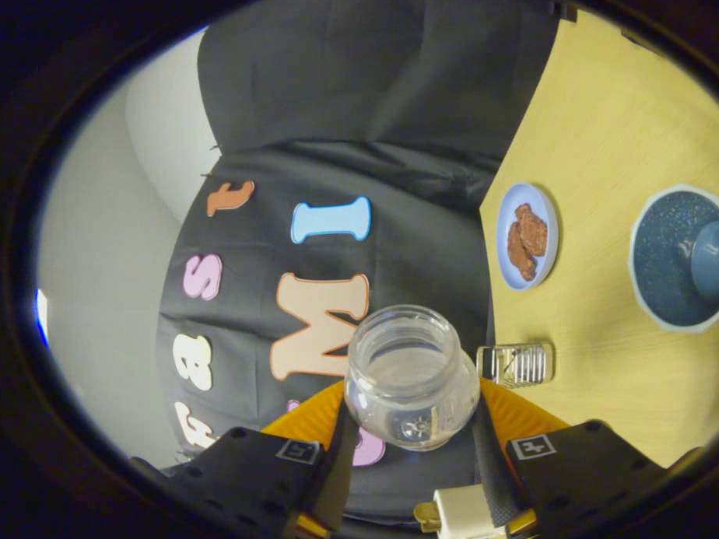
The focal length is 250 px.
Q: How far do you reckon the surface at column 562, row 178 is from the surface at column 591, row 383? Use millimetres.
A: ~311 mm
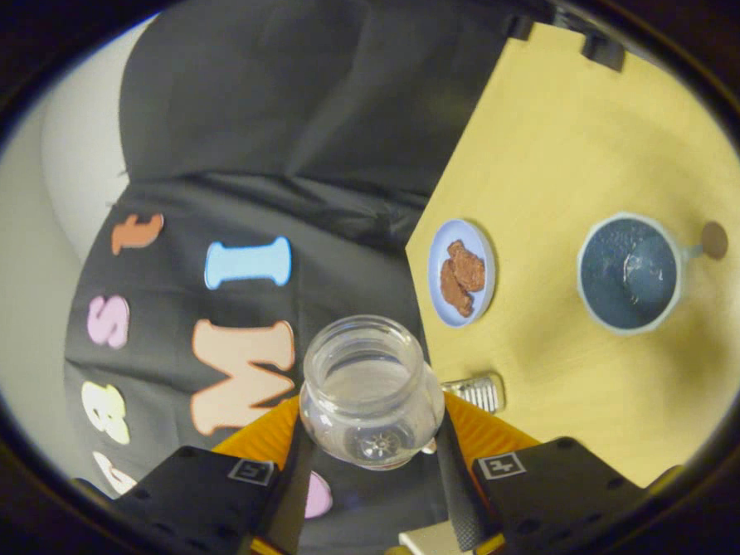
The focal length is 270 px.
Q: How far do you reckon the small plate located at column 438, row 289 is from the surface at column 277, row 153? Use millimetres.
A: ~848 mm
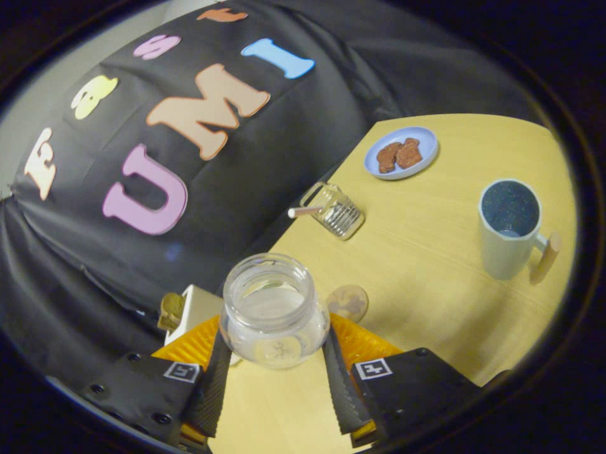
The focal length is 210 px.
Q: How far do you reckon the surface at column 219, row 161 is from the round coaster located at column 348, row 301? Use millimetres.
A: ~549 mm
